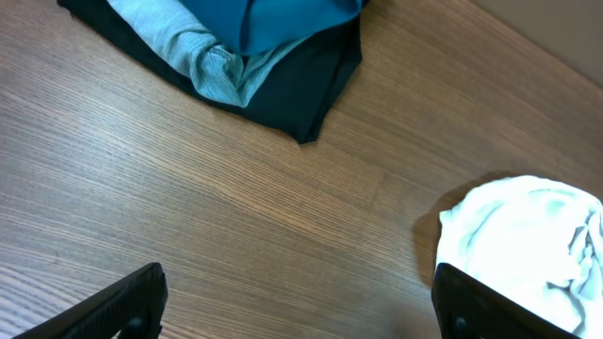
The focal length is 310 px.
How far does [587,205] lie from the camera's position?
39.5 cm

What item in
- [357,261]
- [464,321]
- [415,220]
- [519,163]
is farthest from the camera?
[519,163]

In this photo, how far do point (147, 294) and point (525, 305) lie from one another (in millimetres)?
388

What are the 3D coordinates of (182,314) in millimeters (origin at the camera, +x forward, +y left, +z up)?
(280, 110, -132)

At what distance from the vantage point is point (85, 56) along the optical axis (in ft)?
0.936

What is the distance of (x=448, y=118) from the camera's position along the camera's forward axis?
387 mm

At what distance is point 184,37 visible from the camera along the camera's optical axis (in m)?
0.249

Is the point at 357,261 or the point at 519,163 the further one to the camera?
the point at 519,163

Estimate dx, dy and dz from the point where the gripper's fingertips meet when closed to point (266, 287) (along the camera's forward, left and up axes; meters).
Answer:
(0.207, 0.035, -0.082)

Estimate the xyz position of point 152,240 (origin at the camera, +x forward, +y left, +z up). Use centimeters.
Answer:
(28.1, 13.8, -6.5)

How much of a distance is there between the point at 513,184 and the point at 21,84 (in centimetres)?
53.1

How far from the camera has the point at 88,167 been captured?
27.4 centimetres

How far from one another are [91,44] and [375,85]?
0.978 feet

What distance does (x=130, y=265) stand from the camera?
0.898ft

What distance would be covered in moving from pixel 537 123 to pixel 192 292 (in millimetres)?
491

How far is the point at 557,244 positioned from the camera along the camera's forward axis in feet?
1.139

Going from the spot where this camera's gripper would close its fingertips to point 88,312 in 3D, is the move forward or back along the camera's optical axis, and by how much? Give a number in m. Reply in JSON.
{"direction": "back", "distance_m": 0.032}

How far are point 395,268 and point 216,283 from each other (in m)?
0.193

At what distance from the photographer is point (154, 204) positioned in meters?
0.285

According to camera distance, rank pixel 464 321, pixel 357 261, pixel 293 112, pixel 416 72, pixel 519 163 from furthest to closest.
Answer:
pixel 519 163
pixel 416 72
pixel 357 261
pixel 293 112
pixel 464 321

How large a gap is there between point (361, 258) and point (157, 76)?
28.1 centimetres

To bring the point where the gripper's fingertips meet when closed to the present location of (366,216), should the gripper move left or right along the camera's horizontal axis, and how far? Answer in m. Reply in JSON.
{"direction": "right", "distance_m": 0.073}

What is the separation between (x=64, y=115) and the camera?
0.274 metres

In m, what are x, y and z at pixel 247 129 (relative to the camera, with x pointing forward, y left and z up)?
(0.317, 0.057, 0.043)

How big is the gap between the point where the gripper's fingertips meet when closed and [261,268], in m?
0.221

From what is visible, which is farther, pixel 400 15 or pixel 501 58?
pixel 501 58
